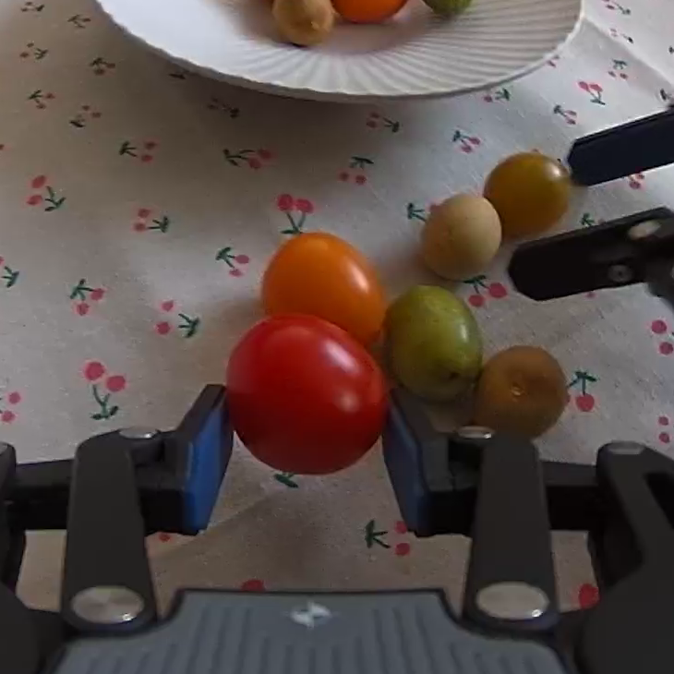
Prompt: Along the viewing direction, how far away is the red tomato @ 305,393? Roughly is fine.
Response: 130 millimeters from the camera.

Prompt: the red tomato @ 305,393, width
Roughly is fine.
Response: Approximately 33 millimeters.

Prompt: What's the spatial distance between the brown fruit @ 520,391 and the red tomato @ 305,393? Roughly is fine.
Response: The distance is about 73 millimeters.

